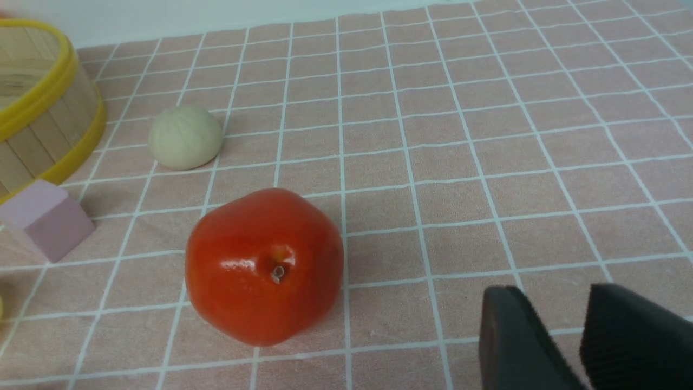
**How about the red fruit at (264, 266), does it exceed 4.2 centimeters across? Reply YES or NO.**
YES

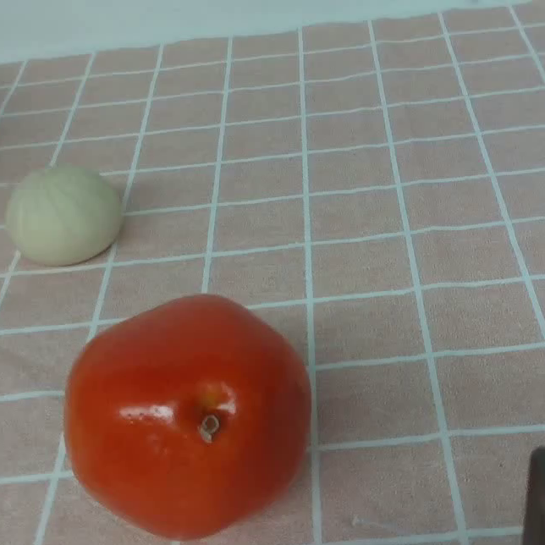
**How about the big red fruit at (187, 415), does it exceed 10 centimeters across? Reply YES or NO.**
NO

